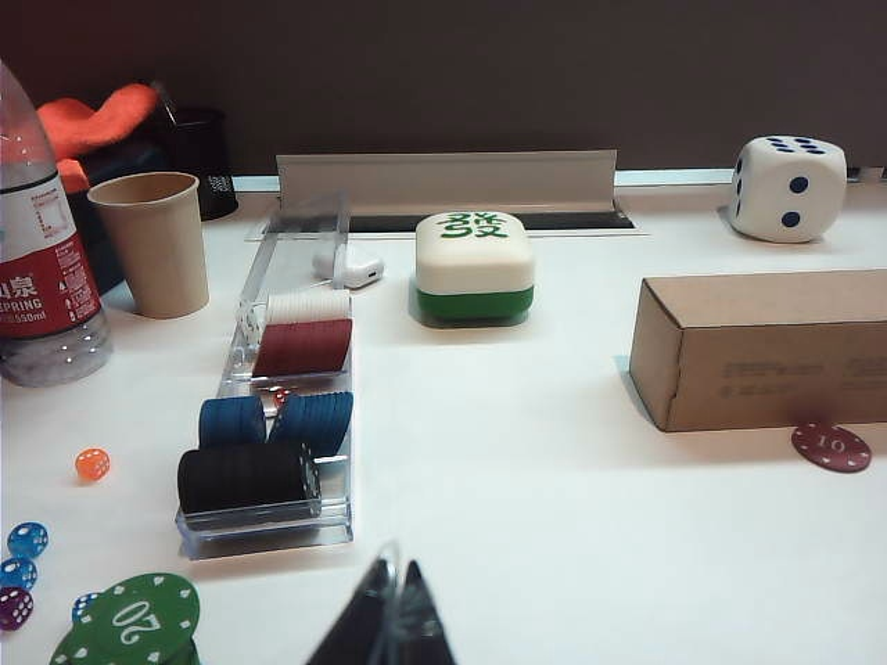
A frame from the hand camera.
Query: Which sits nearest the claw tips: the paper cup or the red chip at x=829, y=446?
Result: the red chip
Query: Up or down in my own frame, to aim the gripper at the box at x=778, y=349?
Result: down
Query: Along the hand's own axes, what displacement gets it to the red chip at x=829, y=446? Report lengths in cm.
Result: 20.9 cm to the right / 13.9 cm down / 20.7 cm forward
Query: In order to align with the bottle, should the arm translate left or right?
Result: left
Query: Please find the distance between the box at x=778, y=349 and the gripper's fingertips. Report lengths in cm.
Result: 30.1 cm
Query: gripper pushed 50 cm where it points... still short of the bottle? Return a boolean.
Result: false
